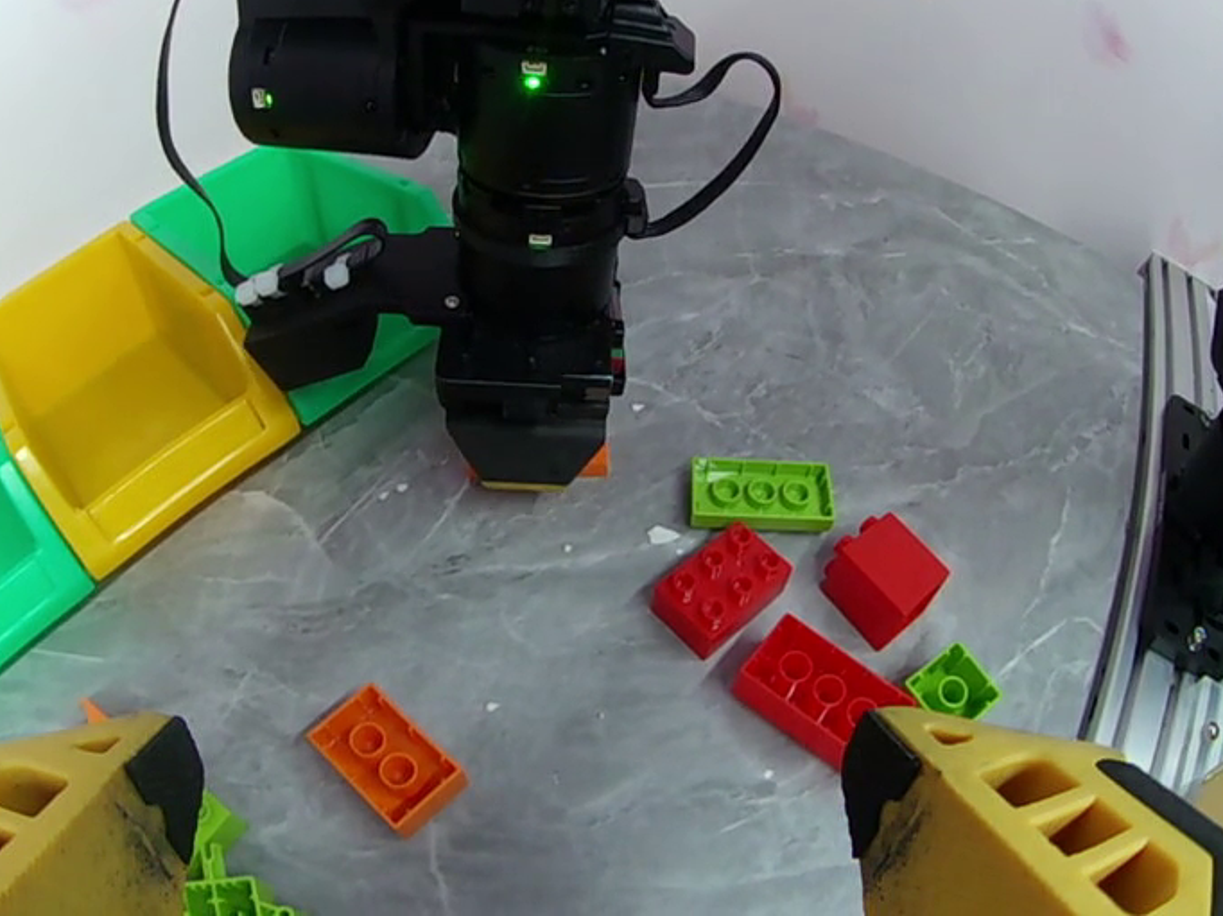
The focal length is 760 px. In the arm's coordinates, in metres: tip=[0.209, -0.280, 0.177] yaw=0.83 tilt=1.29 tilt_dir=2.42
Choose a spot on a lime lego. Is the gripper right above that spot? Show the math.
Lime lego: at (763, 492)
Spot straight below the gripper: (553, 906)
Offset right in the image ≈ 0.096 m
Offset up in the image ≈ 0.169 m
Image right, in the arm's axes = (cos(yaw), sin(yaw)) = (cos(0.83), sin(0.83)) = (0.675, 0.738)
Image up, in the arm's axes = (-sin(yaw), cos(yaw)) = (-0.738, 0.675)
Move = offset right × image right + offset up × image up = 0.096 × (0.675, 0.738) + 0.169 × (-0.738, 0.675) = (-0.060, 0.185) m
Target = tip + move = (0.209, -0.280) + (-0.060, 0.185) = (0.149, -0.095) m
Distance to move = √((-0.060)² + 0.185²) = 0.194 m
Lined up (within 0.02 m)? 0.194 ≥ 0.02, so no
